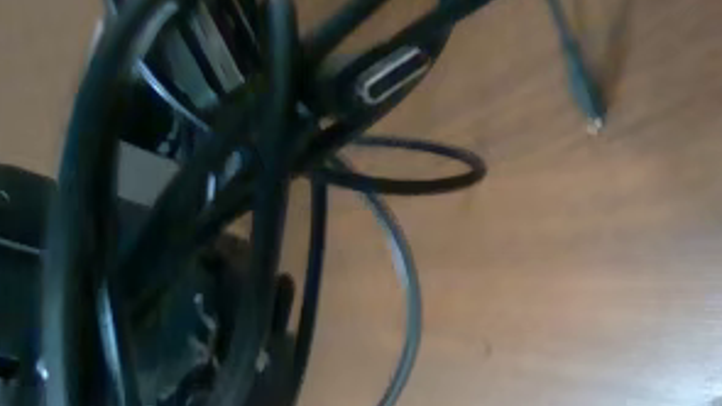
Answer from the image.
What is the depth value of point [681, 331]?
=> I'd estimate 293 millimetres.
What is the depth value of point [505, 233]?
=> I'd estimate 389 millimetres.
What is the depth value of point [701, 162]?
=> I'd estimate 267 millimetres.
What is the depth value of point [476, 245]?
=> I'd estimate 420 millimetres.
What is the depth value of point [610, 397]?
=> I'd estimate 341 millimetres.
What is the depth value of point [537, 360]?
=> I'd estimate 389 millimetres.
